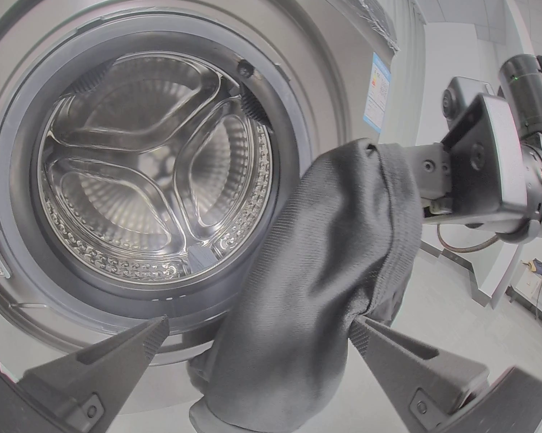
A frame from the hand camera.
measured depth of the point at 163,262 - 17.0 in
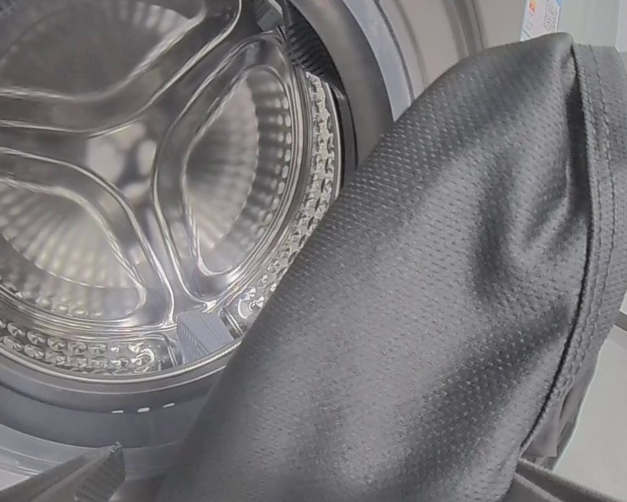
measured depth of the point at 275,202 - 20.6 in
